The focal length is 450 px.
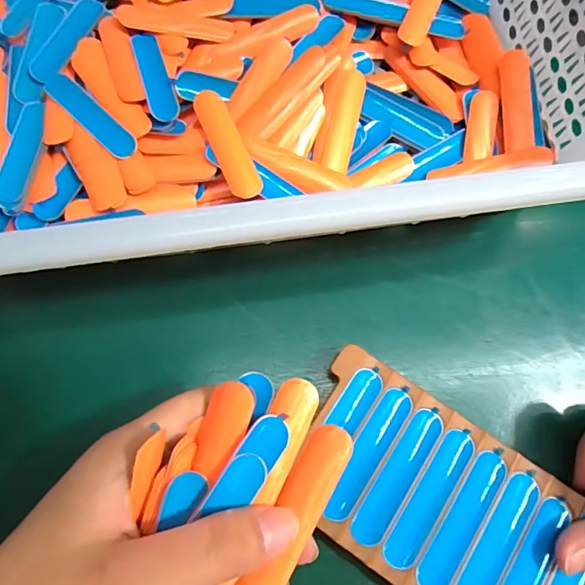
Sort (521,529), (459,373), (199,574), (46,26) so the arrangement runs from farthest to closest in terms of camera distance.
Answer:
(46,26)
(459,373)
(521,529)
(199,574)

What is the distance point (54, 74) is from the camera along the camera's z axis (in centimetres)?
24.4

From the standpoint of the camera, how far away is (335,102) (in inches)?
9.68

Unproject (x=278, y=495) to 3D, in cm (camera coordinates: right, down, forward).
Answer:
(-0.5, 7.0, 15.7)

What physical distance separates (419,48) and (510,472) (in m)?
0.227

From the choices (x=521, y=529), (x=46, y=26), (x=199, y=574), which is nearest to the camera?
(x=199, y=574)

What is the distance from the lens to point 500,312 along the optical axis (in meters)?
0.232

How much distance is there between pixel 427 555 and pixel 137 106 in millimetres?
255

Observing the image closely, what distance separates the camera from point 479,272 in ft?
0.776

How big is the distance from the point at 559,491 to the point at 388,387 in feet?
0.278

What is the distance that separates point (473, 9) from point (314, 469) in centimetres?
27.7

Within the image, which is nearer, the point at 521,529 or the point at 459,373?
the point at 521,529

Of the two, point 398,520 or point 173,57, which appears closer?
point 398,520

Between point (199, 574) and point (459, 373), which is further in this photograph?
point (459, 373)

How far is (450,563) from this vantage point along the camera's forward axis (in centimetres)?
18.9

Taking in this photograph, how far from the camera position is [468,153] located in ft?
0.817

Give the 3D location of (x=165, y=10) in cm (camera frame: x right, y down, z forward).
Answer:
(-7.2, -16.0, 25.9)

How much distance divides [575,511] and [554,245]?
5.08 inches

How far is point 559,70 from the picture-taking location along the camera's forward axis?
234 mm

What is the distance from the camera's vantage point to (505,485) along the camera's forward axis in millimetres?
197

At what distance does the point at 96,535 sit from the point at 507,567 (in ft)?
0.534

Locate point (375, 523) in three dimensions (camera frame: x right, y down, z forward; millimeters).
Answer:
(35, 98, 192)

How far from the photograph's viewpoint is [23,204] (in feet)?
0.718
